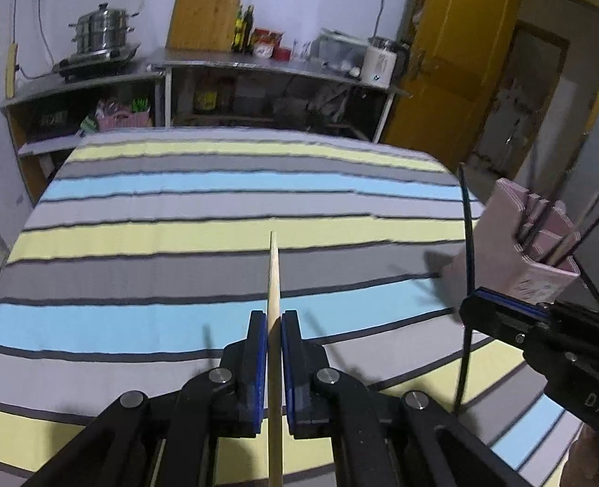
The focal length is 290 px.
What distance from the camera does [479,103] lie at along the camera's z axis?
1484mm

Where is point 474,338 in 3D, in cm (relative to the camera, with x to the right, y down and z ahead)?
(19.5, 10.3, 26.3)

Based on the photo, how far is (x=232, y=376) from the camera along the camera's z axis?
77 millimetres

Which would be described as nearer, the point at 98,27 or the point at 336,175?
the point at 336,175

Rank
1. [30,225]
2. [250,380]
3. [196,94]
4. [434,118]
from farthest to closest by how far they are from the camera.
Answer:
[434,118] → [196,94] → [30,225] → [250,380]

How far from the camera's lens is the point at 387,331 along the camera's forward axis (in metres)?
0.249

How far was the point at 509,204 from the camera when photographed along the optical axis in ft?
0.742

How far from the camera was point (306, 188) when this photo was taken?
38.5 centimetres

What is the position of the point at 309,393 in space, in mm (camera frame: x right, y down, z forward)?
(3, 42, 74)

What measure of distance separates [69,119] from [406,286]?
52.75 inches

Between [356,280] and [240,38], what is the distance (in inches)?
54.27

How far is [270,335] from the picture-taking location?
0.110m

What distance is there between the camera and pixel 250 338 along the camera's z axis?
0.318 ft

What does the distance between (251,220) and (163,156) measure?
0.617 ft

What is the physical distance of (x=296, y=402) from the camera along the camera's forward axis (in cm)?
7.1

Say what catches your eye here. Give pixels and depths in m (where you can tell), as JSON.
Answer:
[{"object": "stacked steamer pot", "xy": [104, 30], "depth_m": 0.686}, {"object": "wooden cutting board", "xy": [207, 11], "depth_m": 0.973}, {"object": "kettle", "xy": [382, 58], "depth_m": 1.041}, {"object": "steel counter", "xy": [279, 67], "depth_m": 1.005}, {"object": "holder", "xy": [536, 254]}, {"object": "striped tablecloth", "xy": [186, 198], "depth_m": 0.316}]

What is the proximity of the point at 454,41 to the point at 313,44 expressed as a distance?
799 mm

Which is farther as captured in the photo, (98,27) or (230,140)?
(98,27)
